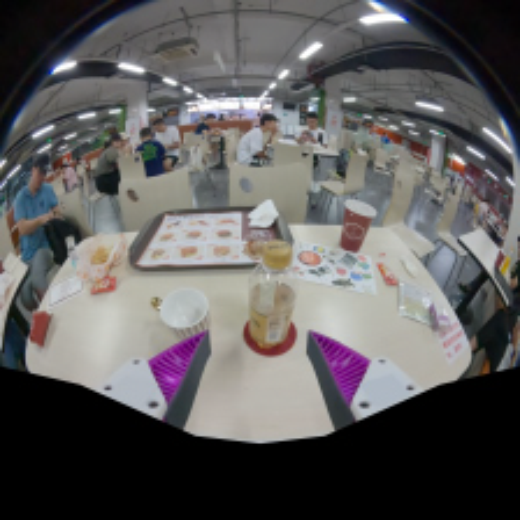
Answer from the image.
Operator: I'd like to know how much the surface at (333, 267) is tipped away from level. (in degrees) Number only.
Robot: 1
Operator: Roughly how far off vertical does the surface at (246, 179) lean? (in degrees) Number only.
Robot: 15
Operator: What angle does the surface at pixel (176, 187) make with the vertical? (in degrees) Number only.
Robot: 15
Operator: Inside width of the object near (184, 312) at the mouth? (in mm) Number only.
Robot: 76
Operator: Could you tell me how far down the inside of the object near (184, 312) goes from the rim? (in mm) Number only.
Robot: 52
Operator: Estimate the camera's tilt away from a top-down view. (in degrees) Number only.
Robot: 50
